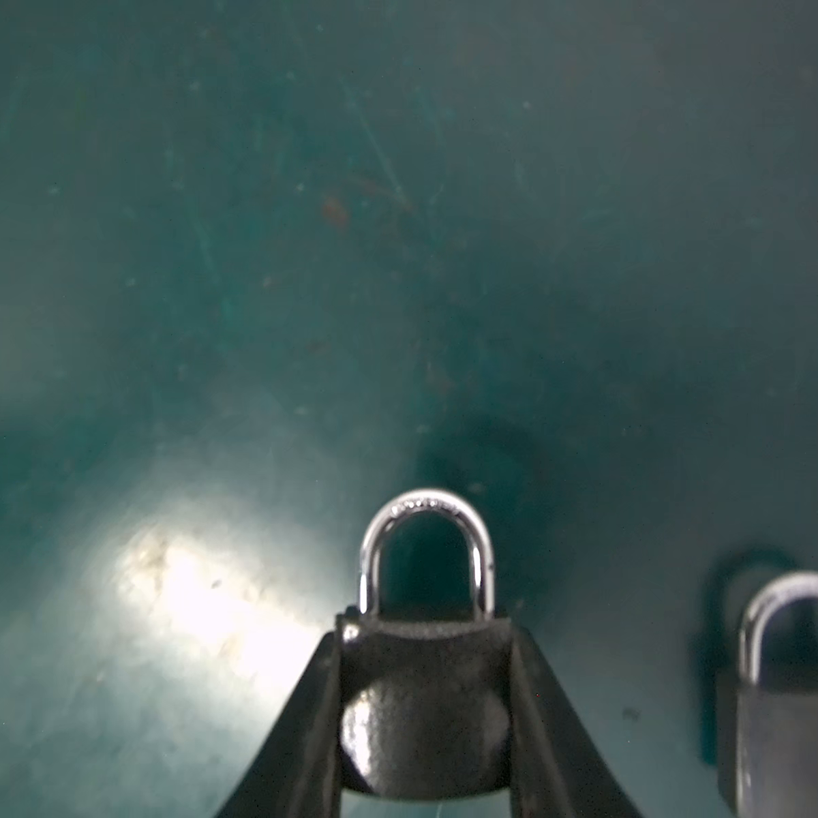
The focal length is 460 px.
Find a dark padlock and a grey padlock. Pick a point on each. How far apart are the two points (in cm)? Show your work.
Dark padlock: at (427, 711), depth ≈ 8.2 cm
Grey padlock: at (799, 725), depth ≈ 9.9 cm
Difference in the image plane ≈ 8.1 cm
Depth difference = 9.9 − 8.2 = 1.7 cm
Distance = √(difference in the image plane² + depth difference²) = √(8.1² + 1.7²) = 8.3 cm
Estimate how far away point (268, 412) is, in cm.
10.9
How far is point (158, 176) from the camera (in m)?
0.106
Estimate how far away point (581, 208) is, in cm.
10.3
